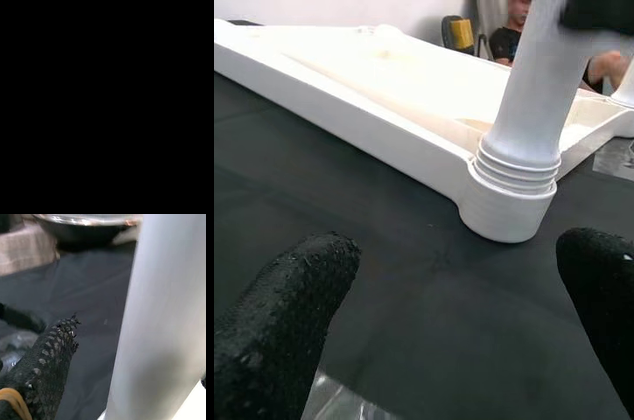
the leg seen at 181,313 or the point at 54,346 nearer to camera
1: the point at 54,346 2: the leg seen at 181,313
2: the leg seen at 181,313

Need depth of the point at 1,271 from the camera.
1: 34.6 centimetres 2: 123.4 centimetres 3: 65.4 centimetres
3: 65.4 centimetres

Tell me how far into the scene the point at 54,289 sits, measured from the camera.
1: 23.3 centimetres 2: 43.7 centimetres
2: 43.7 centimetres

